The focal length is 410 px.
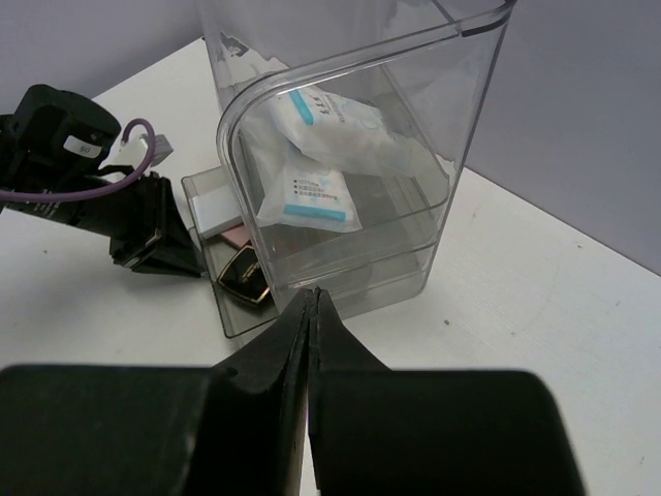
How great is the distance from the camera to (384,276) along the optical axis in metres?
0.41

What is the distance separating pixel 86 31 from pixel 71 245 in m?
0.40

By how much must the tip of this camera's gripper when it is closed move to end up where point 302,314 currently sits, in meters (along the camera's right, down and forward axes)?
(-0.002, 0.001, -0.034)

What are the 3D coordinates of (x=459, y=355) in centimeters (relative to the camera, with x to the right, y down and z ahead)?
(14.0, 11.1, 44.1)

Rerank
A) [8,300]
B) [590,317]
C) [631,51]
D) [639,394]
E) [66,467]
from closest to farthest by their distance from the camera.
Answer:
[66,467] → [631,51] → [639,394] → [590,317] → [8,300]

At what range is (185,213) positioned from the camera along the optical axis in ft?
1.86

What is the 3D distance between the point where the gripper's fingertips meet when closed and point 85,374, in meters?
0.12

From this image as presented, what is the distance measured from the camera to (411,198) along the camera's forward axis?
0.33m

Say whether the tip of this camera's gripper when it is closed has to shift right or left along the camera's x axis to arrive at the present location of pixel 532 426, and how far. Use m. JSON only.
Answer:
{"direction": "right", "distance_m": 0.022}

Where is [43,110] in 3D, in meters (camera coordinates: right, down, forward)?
(-0.234, -0.118, 0.326)

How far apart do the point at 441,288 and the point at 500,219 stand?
136 mm

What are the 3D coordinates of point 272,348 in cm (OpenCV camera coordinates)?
(-1.3, 2.1, 9.0)

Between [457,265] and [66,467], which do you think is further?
[457,265]

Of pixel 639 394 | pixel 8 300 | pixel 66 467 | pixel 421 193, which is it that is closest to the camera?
pixel 66 467

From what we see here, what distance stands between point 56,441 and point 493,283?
505 millimetres

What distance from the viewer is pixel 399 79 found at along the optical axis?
223 mm

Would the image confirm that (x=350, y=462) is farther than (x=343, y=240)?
No

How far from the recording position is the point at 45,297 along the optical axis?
50.4 centimetres

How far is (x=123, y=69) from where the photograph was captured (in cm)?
76.7

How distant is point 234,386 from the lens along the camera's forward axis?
1.62 inches

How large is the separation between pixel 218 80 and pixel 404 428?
46.4cm

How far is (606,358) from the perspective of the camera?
0.43m

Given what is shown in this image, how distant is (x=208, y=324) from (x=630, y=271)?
51.2 cm

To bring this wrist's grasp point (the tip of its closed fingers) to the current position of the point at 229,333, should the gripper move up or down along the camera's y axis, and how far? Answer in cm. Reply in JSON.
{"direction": "down", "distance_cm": 7.5}

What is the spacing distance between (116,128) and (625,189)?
53.9 centimetres

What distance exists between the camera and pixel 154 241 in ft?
1.40
